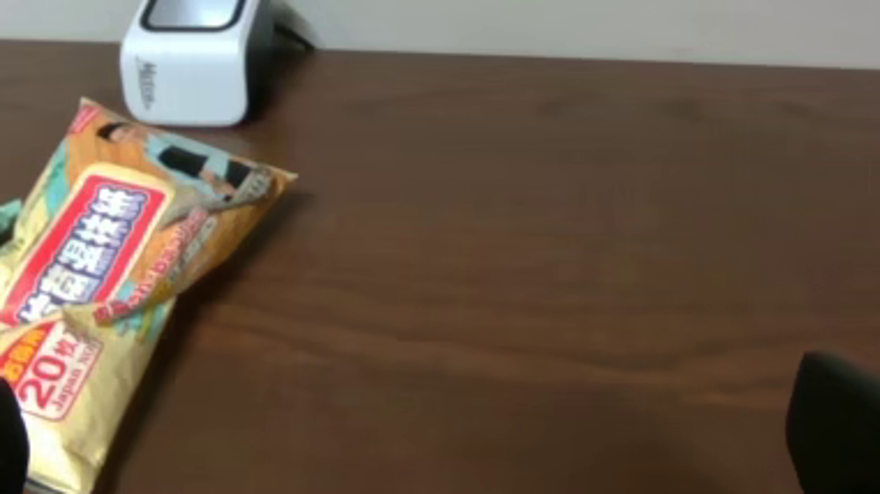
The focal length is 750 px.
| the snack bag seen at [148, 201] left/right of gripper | left |
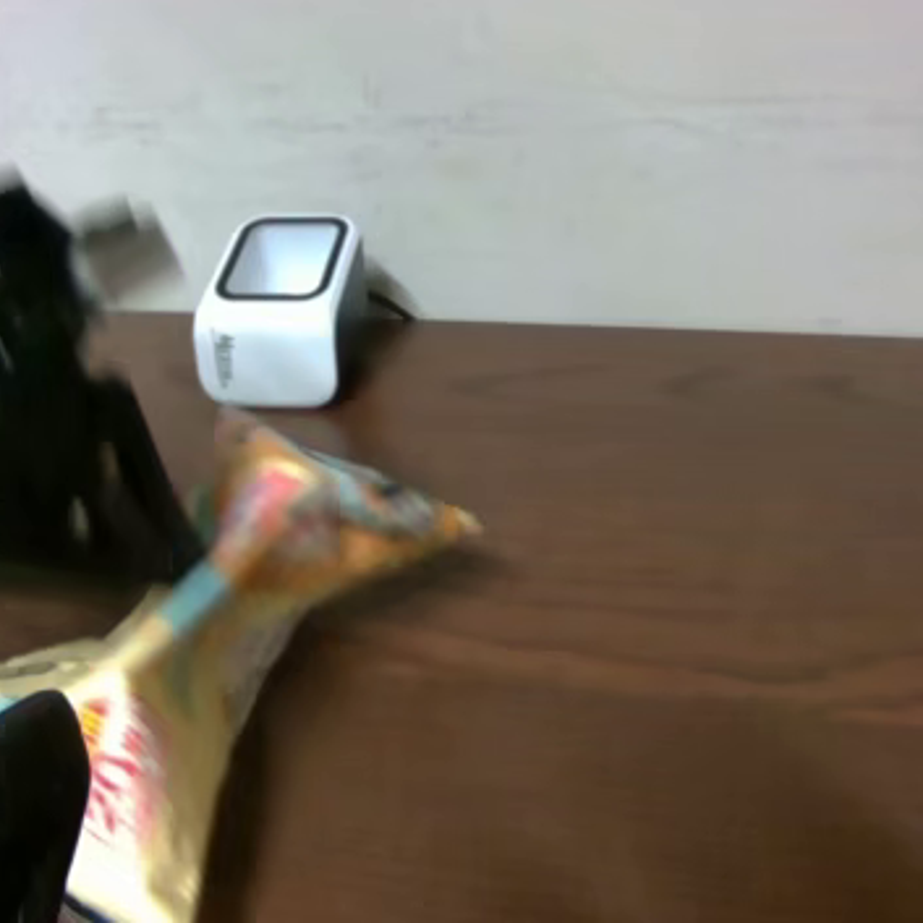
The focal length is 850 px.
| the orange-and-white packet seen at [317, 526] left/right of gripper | left |
